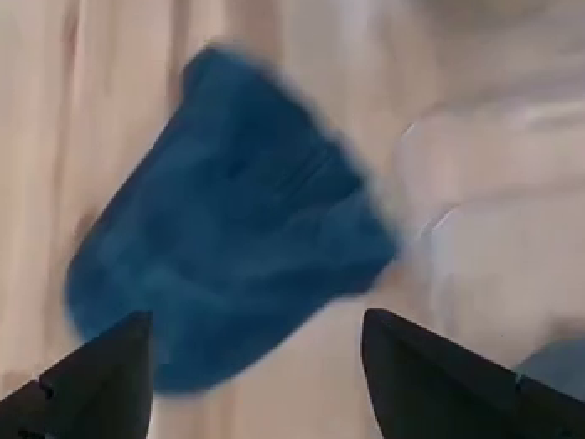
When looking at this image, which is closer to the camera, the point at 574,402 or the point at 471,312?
the point at 574,402

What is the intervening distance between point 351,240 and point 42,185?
0.255 meters

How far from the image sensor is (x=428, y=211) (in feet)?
1.101

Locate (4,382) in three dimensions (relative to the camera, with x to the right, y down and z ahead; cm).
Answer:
(-21.4, 12.2, 37.3)

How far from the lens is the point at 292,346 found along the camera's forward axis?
33.2cm

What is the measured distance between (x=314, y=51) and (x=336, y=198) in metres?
0.122

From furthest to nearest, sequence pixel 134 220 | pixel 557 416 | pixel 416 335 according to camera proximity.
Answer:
pixel 134 220
pixel 416 335
pixel 557 416

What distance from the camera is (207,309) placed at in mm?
325

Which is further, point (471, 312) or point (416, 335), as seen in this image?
point (471, 312)

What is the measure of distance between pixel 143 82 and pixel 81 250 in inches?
5.67

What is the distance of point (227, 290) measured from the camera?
0.325 m

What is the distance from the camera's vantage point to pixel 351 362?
0.321 metres

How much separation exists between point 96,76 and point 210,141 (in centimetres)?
15.7

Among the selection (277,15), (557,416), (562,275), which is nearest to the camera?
(557,416)

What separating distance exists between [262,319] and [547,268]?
0.159 m

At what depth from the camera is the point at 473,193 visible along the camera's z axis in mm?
332

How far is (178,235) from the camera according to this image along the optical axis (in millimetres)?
336

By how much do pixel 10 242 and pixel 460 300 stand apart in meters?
0.332

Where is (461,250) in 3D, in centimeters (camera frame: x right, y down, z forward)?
(9.5, 1.8, 32.4)

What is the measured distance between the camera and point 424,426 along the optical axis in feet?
0.275

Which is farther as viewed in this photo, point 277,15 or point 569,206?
point 277,15

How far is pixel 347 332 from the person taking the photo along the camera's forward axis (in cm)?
32.7

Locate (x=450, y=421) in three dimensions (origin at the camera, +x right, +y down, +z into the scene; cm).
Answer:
(2.1, 2.8, 7.8)
